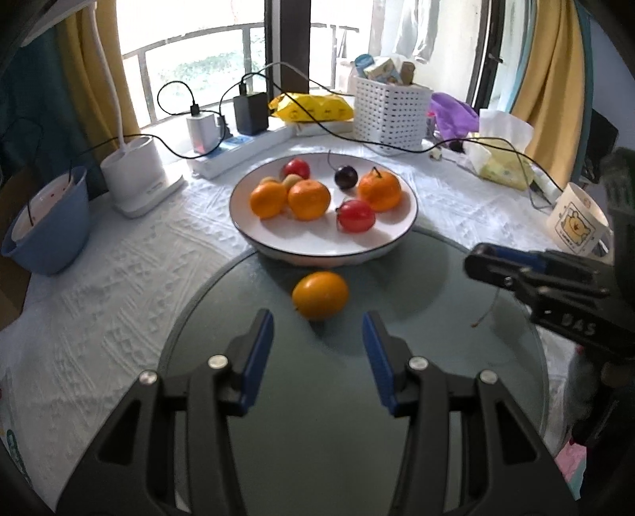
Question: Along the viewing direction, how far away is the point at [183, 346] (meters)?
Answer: 0.147

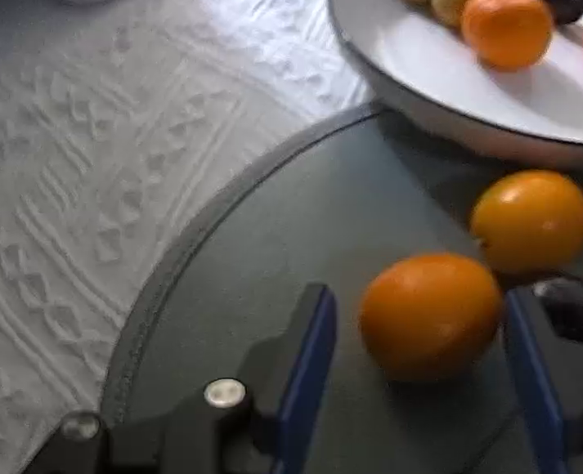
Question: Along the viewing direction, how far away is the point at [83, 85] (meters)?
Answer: 0.207

